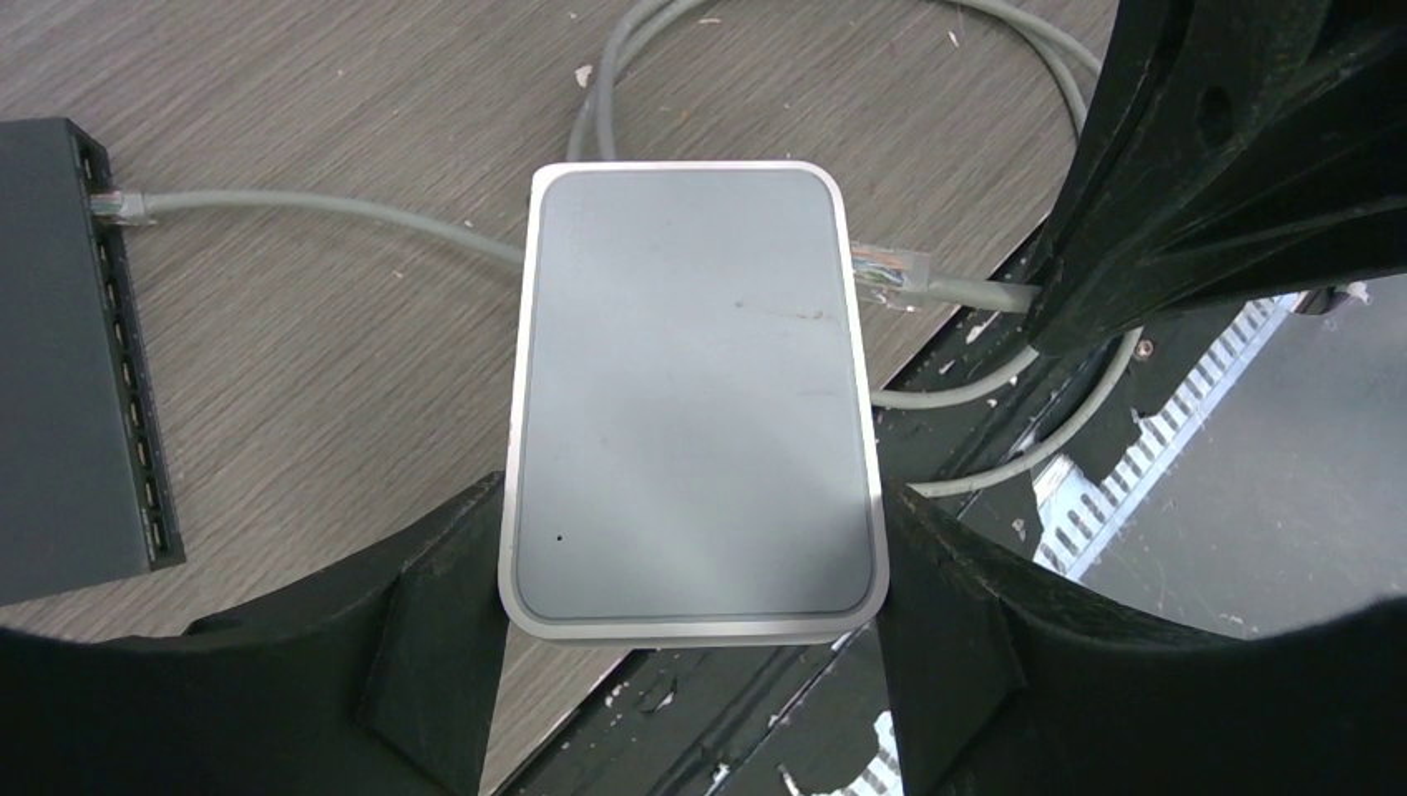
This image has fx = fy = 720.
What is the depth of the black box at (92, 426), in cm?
25.3
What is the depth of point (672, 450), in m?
0.133
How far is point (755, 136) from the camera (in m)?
0.323
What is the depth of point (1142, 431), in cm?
35.1
